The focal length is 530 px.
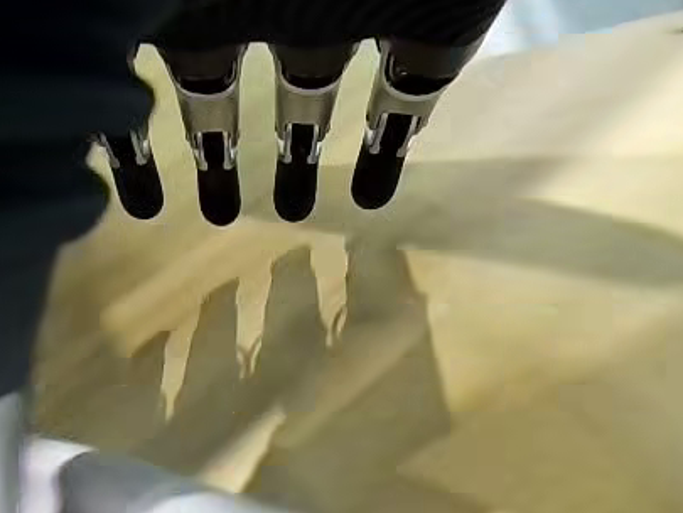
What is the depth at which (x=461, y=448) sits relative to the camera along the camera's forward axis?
0.133 meters

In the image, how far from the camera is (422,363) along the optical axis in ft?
0.537

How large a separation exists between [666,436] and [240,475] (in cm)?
10.4

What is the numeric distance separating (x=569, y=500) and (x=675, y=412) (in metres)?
0.031

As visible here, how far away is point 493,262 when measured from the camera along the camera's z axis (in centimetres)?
19.5

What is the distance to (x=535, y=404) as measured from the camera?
13.7 cm

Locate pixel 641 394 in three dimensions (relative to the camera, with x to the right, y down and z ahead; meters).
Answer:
(0.067, 0.032, 0.130)

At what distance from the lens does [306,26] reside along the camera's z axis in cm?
8.2

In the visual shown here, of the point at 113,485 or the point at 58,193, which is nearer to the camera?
the point at 58,193

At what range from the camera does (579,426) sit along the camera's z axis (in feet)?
0.420

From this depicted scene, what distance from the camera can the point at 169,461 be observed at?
171 mm

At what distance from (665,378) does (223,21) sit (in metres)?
0.121

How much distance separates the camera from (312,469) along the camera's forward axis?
0.142 metres

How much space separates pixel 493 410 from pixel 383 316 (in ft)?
0.202

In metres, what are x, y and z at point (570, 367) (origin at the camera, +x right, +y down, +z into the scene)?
(0.057, 0.028, 0.143)

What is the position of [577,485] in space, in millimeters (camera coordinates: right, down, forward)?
(49, 48, 116)

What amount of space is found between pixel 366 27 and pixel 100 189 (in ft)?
0.156

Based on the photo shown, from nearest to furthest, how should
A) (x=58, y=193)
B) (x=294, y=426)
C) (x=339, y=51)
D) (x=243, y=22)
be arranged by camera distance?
(x=58, y=193) < (x=243, y=22) < (x=339, y=51) < (x=294, y=426)

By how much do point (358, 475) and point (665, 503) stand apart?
6.4 centimetres

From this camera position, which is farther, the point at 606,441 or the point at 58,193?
the point at 606,441

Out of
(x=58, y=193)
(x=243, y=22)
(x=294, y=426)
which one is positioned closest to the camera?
(x=58, y=193)

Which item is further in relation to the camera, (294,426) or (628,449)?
(294,426)

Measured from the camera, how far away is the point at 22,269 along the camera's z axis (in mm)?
54
